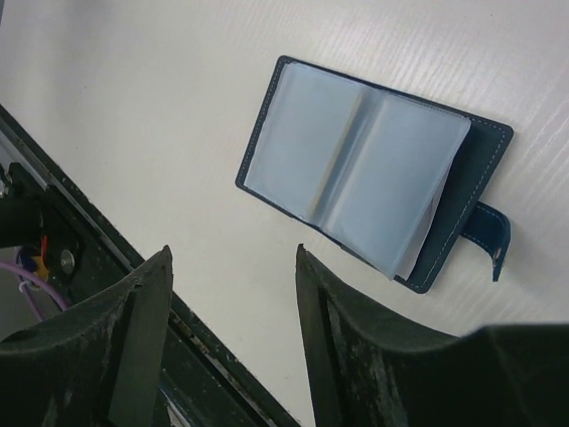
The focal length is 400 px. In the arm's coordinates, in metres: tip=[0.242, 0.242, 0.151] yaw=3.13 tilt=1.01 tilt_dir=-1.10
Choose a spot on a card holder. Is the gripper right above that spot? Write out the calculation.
Card holder: pixel (354, 157)
Spot straight below the gripper: (355, 234)
Gap right in the picture ≈ -0.001 m
Gap up in the picture ≈ 0.048 m
Picture right, in the arm's axes = (cos(yaw), sin(yaw)) = (cos(3.13), sin(3.13)) = (-1.000, 0.012)
Picture up, in the arm's axes = (-sin(yaw), cos(yaw)) = (-0.012, -1.000)
Move = gap right × picture right + gap up × picture up = -0.001 × (-1.000, 0.012) + 0.048 × (-0.012, -1.000) = (0.000, -0.048) m
New position = tip + move = (0.242, 0.242) + (0.000, -0.048) = (0.242, 0.194) m
Distance to move = √(0.000² + (-0.048)²) = 0.048 m
Lined up (within 0.02 m)? 0.048 ≥ 0.02, so no
